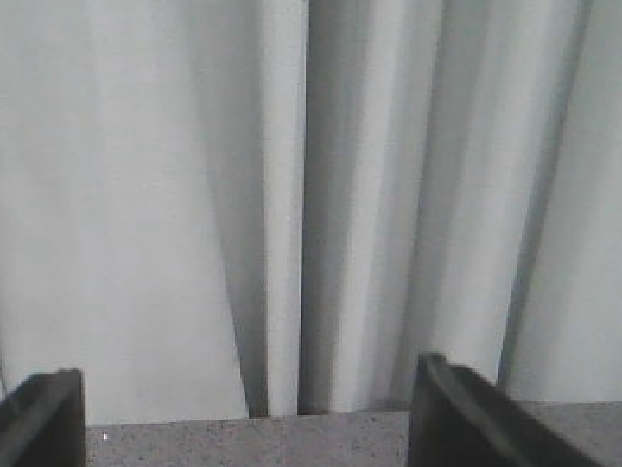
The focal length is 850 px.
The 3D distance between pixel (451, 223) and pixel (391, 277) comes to 66 mm.
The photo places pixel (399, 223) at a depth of 687 mm.
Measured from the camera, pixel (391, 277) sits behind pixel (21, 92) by 148 mm.
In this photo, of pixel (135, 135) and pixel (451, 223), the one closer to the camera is pixel (135, 135).
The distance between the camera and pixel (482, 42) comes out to 627 mm.
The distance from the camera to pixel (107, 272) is 632 mm.
